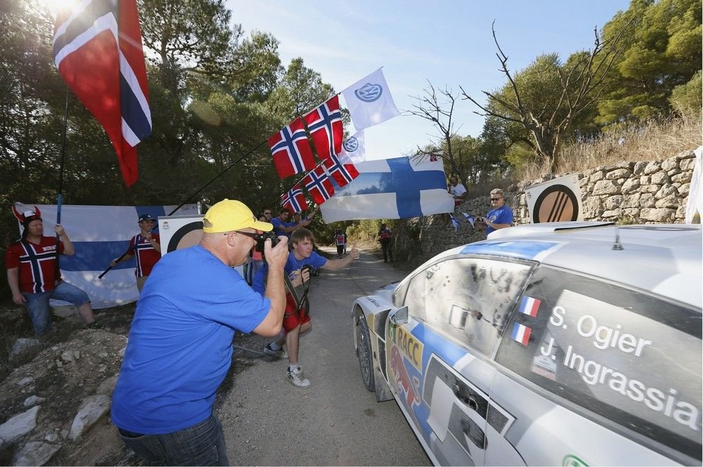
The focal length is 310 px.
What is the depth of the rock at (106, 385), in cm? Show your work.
Edges: (116, 373), (108, 395)
Actual size ≈ 24.5 cm
Apparent size = √((116 − 108)² + (395 − 373)²) = 23 px
Depth = focal length × actual size / apparent size = 310 × 24.5 / 23 = 330.2 cm
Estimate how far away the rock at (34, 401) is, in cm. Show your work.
Edges: (23, 404), (45, 398)
Actual size ≈ 22.2 cm
Apparent size = √((45 − 23)² + (404 − 398)²) = 23 px
Depth = focal length × actual size / apparent size = 310 × 22.2 / 23 = 299.2 cm
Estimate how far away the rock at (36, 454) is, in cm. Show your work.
Edges: (12, 464), (61, 446)
Actual size ≈ 41.5 cm
Apparent size = √((61 − 12)² + (464 − 446)²) = 52 px
Depth = focal length × actual size / apparent size = 310 × 41.5 / 52 = 247.4 cm
